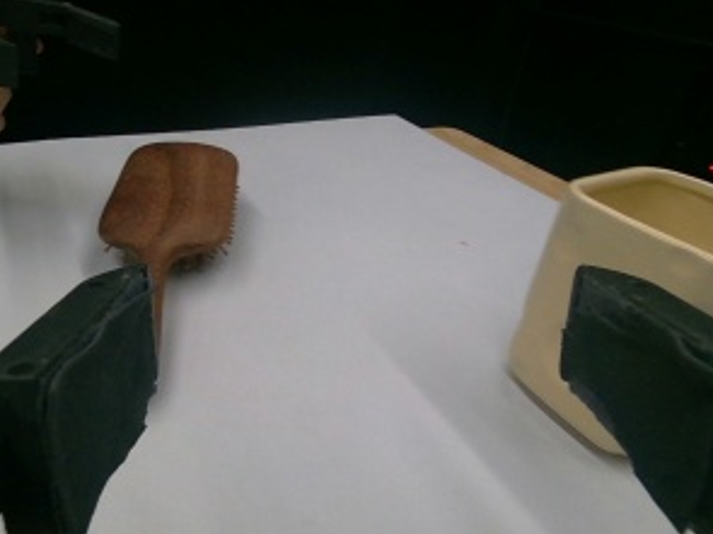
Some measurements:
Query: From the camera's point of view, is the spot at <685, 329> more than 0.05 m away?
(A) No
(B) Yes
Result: B
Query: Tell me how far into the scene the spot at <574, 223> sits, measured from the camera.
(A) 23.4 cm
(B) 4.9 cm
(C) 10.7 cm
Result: A
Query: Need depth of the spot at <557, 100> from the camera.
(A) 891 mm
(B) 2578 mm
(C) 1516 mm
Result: C
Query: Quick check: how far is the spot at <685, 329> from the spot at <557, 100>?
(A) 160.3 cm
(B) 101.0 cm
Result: A
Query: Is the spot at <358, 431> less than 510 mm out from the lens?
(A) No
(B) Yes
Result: B
